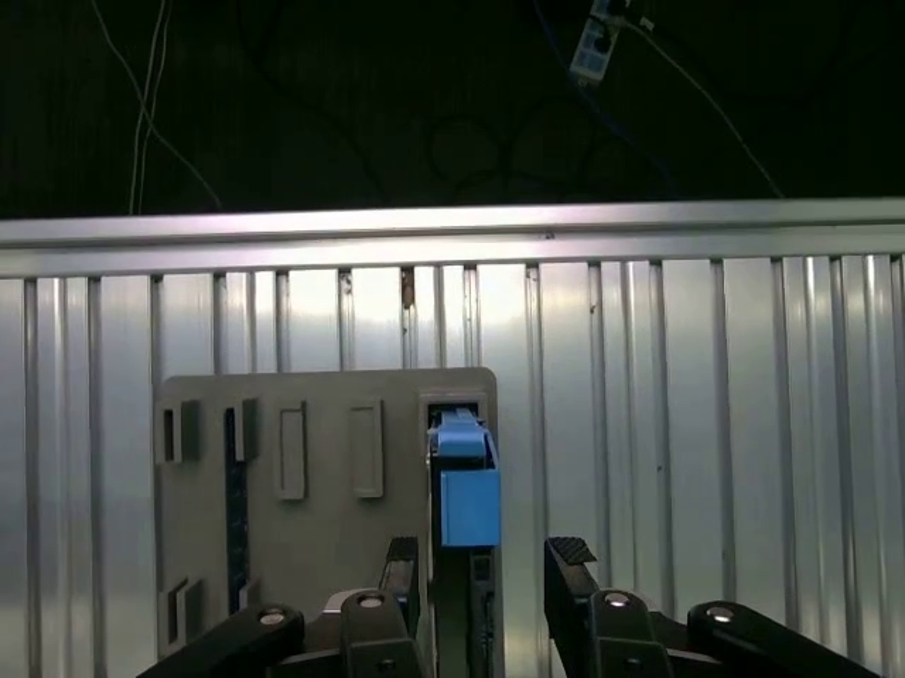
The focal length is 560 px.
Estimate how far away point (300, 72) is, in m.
1.196
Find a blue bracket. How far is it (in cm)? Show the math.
Location: (470, 490)
Opposite edges: (439, 479), (497, 476)
Size in pixels = sqrt((497 - 439)^2 + (479 - 476)^2) = 58 px
Real size: about 2.0 cm
Depth = focal length * real size / size in pixels = 560 * 2.0 / 58 = 19.3 cm
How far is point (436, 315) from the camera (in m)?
0.360
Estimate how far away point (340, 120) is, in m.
1.190
